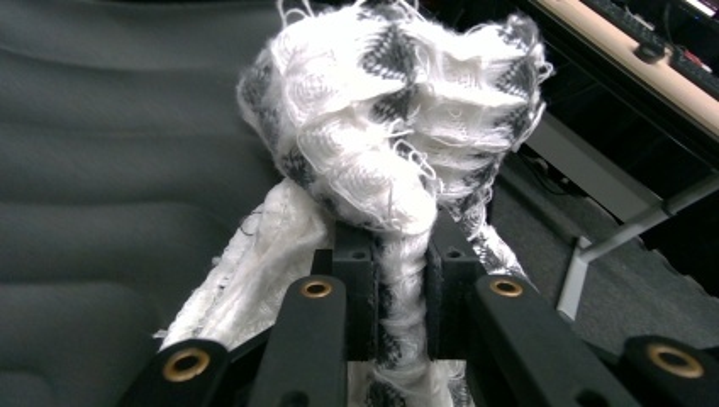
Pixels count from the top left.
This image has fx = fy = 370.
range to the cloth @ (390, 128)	0.088 m.
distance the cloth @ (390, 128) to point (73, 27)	0.391 m.
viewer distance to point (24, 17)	0.321 m.
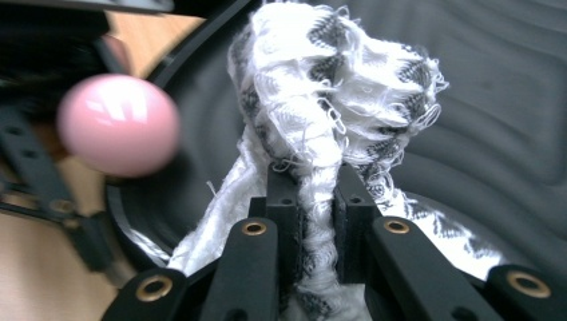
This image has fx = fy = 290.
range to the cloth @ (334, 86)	0.091 m.
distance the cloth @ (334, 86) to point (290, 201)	0.040 m.
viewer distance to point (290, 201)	0.076 m.
